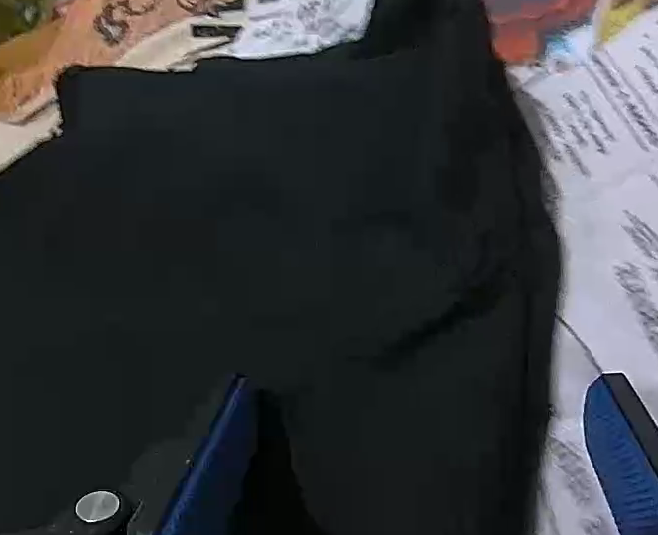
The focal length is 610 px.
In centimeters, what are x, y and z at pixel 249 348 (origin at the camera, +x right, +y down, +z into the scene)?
(-1.9, 1.9, 14.1)

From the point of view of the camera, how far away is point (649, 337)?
111mm

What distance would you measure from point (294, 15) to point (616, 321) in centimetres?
23.9

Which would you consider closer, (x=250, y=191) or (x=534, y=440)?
(x=534, y=440)

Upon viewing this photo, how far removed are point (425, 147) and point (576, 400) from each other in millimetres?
68

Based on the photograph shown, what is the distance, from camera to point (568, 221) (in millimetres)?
143

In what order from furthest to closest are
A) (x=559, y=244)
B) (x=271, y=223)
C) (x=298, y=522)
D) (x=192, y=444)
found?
(x=271, y=223)
(x=559, y=244)
(x=298, y=522)
(x=192, y=444)

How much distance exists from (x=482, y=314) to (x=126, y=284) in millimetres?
106

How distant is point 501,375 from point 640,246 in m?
0.047

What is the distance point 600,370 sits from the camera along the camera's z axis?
0.114 metres

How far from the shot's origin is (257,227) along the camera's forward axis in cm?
15.9

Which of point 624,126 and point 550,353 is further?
point 624,126

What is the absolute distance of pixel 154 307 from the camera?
0.540 ft

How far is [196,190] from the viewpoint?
6.95 inches

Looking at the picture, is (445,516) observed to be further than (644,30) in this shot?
No

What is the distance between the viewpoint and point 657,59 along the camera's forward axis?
0.152 meters

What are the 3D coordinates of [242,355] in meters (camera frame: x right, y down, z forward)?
(-0.020, 0.020, 0.141)

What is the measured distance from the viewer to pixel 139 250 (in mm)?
178

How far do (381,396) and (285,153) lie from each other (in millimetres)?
77

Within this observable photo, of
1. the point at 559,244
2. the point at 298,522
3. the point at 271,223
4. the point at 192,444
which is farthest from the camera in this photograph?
the point at 271,223

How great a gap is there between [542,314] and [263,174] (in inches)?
3.29

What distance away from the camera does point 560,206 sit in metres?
0.148

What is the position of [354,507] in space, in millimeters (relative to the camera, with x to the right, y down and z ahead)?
(4, 46, 111)
